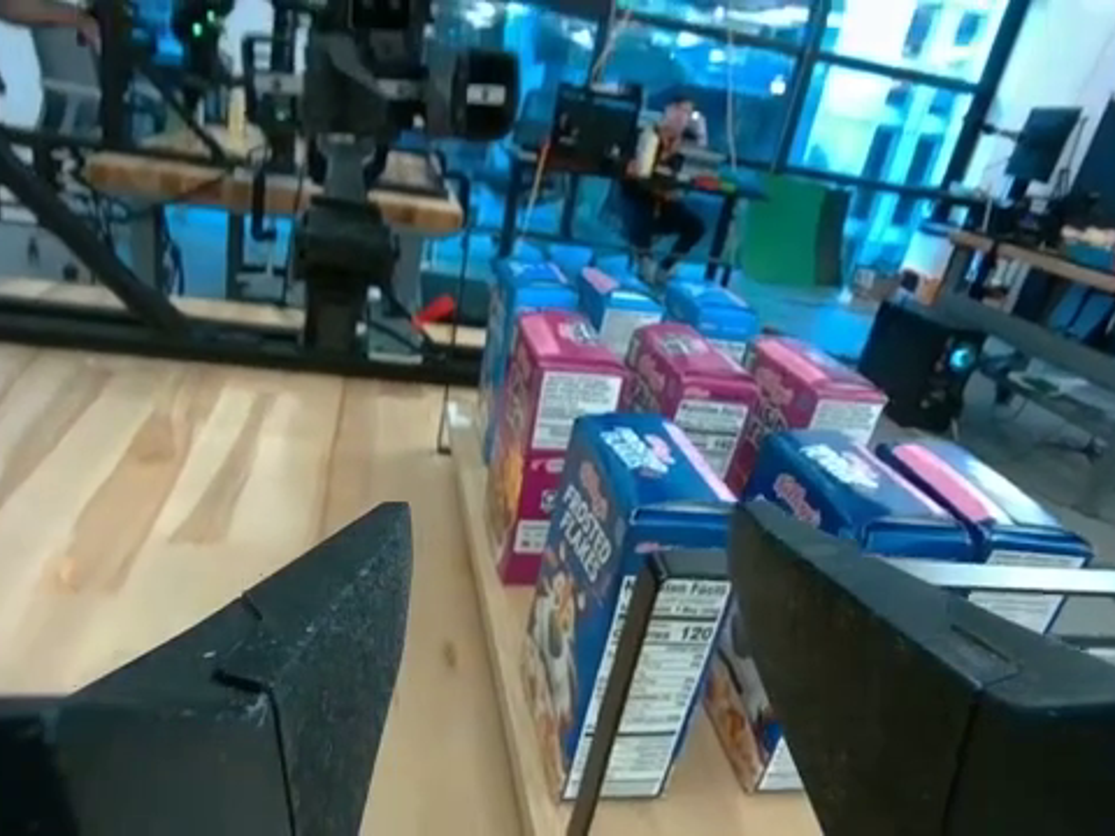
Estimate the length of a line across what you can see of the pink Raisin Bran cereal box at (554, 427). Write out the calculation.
Actual span: about 13.8 cm
Endpoints: (520, 584), (580, 316)
Span in the image = sqrt((580 - 520)^2 + (584 - 316)^2) = 275 px
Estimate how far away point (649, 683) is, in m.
0.247
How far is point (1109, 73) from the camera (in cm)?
383.7
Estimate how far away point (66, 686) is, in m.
0.333
